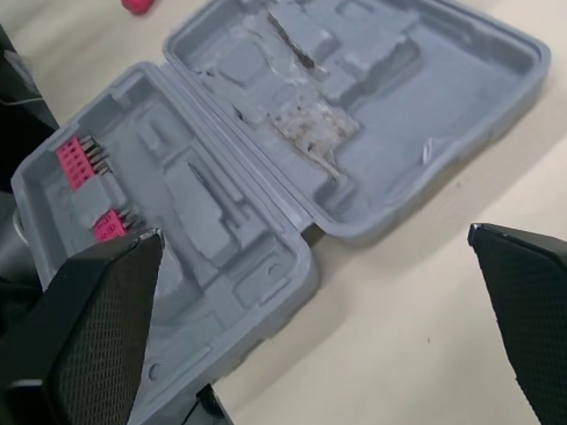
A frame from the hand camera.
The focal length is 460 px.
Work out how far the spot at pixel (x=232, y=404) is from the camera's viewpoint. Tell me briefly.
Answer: 187 millimeters from the camera.
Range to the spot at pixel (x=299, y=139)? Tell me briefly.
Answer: The spot at pixel (x=299, y=139) sits about 229 millimeters away.
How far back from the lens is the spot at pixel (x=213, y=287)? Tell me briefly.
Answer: 207 millimeters from the camera.
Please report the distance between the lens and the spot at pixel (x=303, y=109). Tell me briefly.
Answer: The depth is 238 millimeters.
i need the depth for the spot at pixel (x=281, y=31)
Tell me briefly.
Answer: Roughly 270 millimeters.
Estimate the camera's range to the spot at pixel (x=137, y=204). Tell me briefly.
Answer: About 253 millimeters from the camera.
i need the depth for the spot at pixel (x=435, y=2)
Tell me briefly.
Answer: The depth is 223 millimeters.
